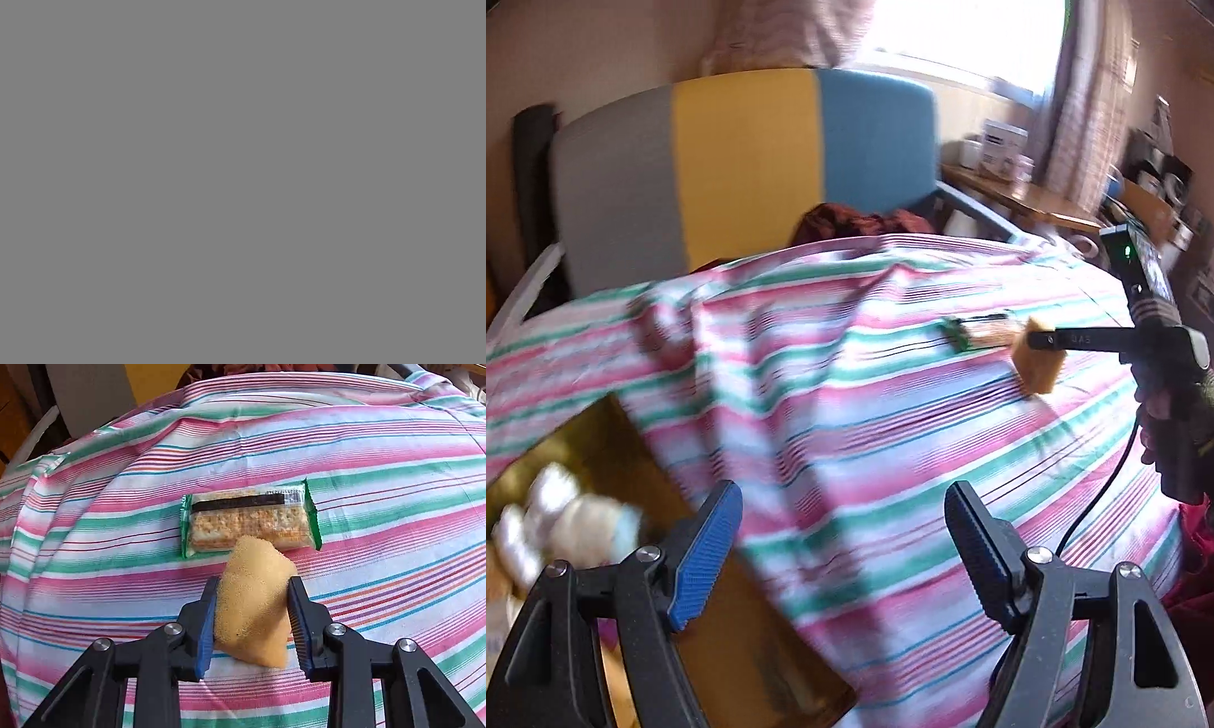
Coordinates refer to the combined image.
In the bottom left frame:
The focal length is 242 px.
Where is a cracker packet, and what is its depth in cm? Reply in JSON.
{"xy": [250, 520], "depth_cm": 17.4}
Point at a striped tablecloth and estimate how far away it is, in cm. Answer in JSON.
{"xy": [412, 488], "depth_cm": 19.3}
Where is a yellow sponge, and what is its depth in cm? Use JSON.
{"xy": [255, 606], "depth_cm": 10.9}
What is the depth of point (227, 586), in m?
0.112
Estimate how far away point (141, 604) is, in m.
0.168
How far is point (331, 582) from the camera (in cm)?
16.1
